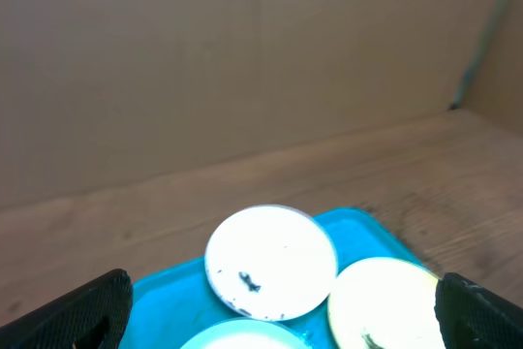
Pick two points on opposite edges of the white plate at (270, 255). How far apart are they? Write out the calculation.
True span ≈ 18.5 cm
Opposite edges: (205, 263), (336, 263)
Apparent span = 336 − 205 = 131 px
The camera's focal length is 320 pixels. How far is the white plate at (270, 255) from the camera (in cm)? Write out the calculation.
Distance = focal length × true span / apparent span = 320 × 18.5 / 131 = 45.2 cm
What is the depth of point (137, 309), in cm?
40.1
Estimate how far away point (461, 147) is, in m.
0.813
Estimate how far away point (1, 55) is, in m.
0.424
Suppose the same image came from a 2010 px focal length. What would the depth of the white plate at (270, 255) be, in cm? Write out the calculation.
Distance = focal length × true span / apparent span = 2010 × 18.5 / 131 = 283.9 cm
